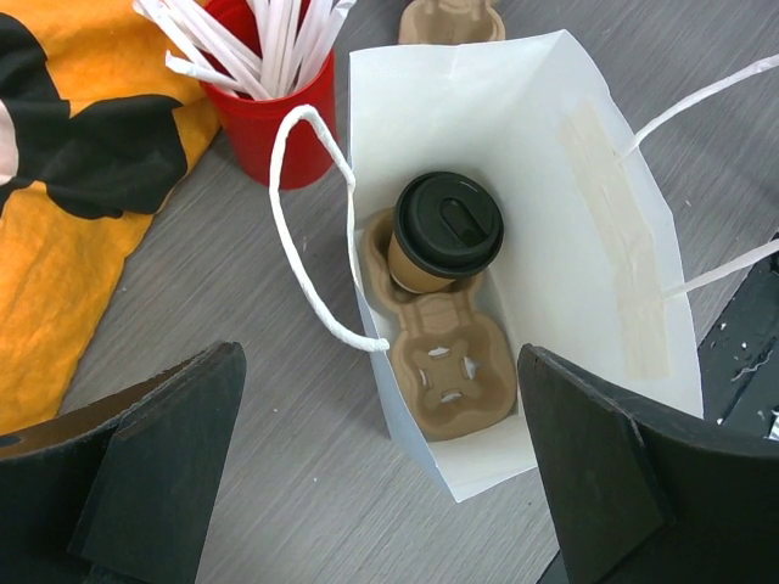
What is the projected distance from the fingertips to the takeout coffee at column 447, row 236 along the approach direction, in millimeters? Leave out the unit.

178

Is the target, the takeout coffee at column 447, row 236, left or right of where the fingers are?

right

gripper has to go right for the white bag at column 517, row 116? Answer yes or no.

Yes.

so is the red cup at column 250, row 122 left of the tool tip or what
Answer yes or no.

Yes.

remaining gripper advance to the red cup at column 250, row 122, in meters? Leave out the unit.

0.257

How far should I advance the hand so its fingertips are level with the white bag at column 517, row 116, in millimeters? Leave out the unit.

193

